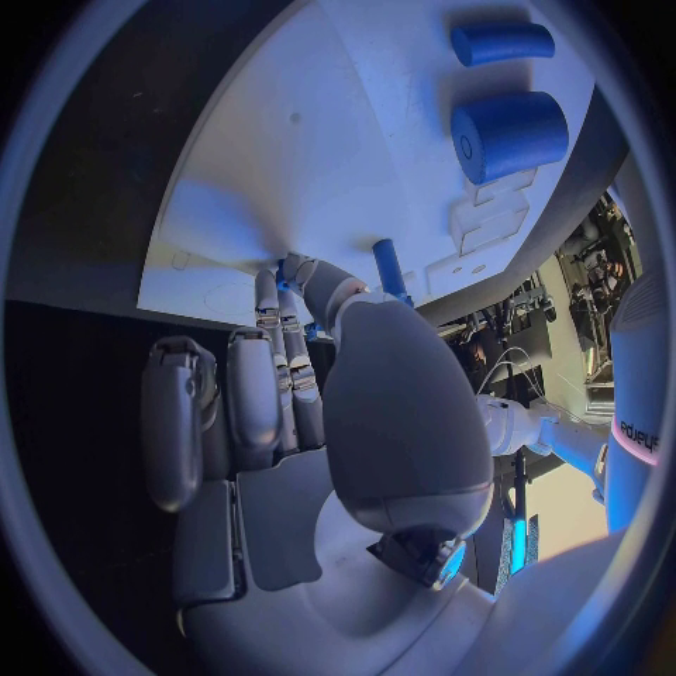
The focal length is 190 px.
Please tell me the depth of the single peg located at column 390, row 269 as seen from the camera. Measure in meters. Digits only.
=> 0.126
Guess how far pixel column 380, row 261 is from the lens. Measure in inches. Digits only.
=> 5.1
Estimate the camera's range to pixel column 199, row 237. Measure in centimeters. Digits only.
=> 9.6
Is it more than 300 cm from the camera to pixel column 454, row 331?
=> No.
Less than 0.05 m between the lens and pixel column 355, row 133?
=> No.
